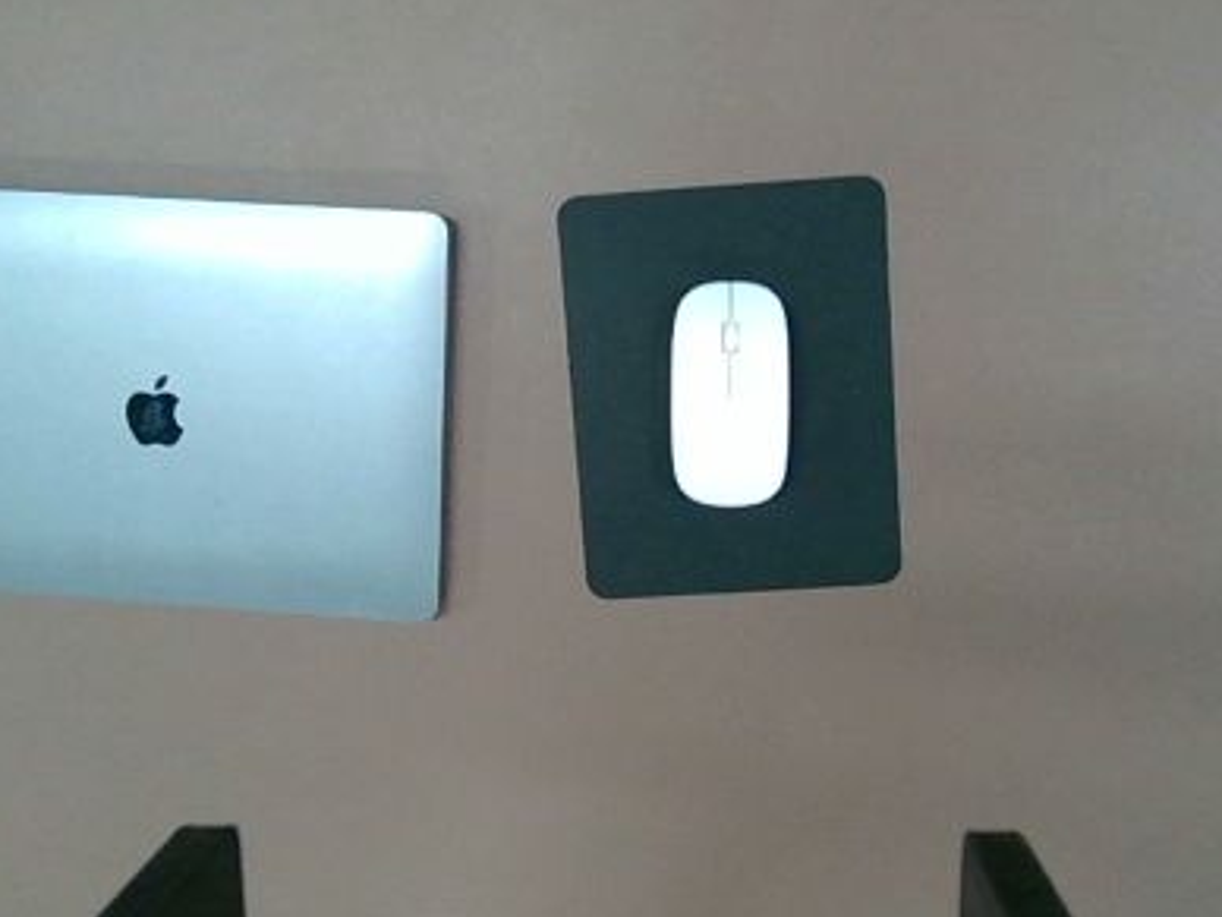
If a box is put right beside the silver laptop on its right-hand side in the picture, is it horizontally closer to the mouse than the silver laptop is?
Answer: yes
Once the photo is flipped left to right, which side of the frame holds the silver laptop, right or left?
Answer: right
If someone claimed the mouse is larger than the silver laptop, would they be in error?
Answer: yes
Which would be less likely to stick out past the edges of a small coaster if placed on it, the mouse or the silver laptop?
Answer: the mouse
